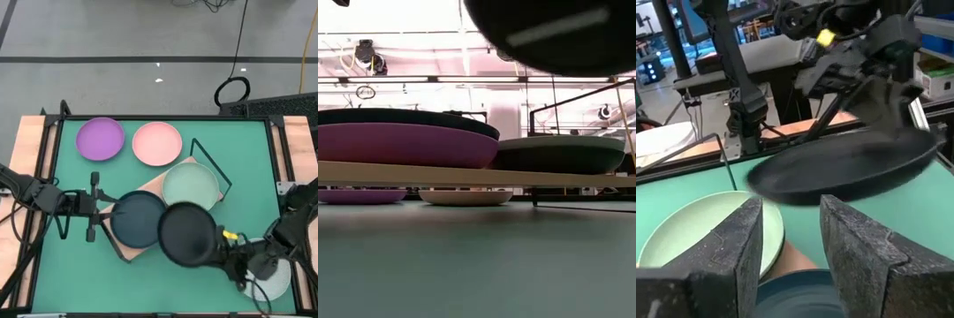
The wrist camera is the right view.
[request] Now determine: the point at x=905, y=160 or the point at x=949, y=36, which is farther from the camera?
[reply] the point at x=949, y=36
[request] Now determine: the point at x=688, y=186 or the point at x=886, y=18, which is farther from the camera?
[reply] the point at x=688, y=186
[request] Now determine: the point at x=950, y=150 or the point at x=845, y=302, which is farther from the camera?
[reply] the point at x=950, y=150
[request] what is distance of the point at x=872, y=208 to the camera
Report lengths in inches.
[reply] 19.0 inches
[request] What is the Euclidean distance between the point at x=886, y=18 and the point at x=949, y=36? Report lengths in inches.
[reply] 87.1 inches
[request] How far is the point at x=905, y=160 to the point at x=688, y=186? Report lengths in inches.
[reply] 19.9 inches
